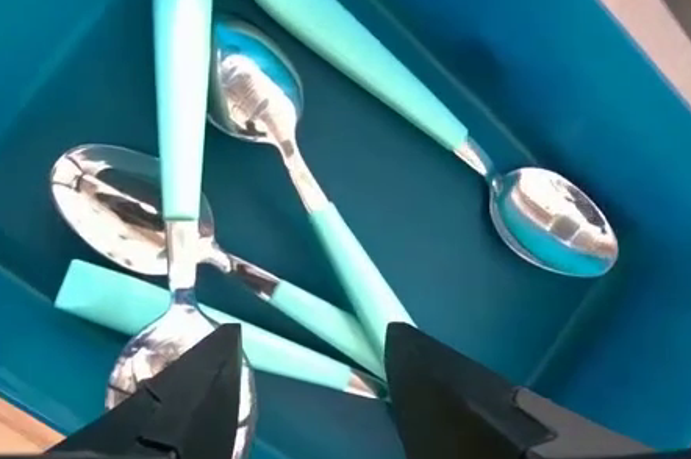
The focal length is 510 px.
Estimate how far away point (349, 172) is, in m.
0.204
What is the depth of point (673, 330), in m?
0.205
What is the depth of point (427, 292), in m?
0.217
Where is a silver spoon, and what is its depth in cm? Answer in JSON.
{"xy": [552, 227], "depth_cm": 20.8}
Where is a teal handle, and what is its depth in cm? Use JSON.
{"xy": [108, 297], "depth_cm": 17.3}
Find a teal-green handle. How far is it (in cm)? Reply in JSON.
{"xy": [180, 102], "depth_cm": 15.3}
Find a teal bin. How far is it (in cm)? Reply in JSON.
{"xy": [3, 78], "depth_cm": 15.8}
